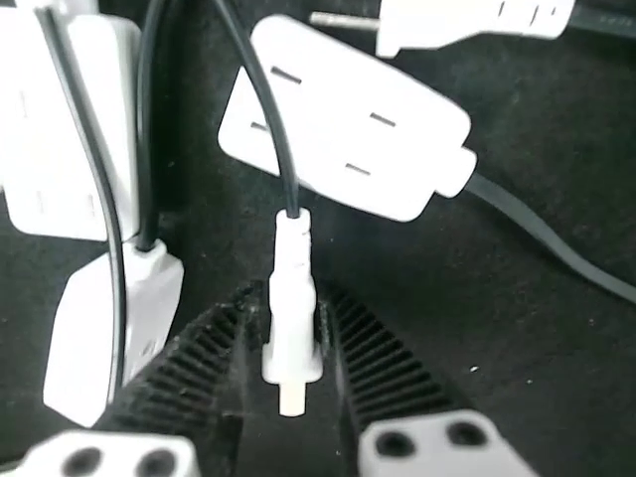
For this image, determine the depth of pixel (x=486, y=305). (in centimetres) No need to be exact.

14cm

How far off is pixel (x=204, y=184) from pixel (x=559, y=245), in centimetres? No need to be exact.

10cm

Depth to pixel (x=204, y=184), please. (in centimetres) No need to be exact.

12cm

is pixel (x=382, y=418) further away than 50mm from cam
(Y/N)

Y

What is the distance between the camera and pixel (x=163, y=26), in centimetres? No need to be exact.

11cm

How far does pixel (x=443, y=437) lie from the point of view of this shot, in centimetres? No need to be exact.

8cm

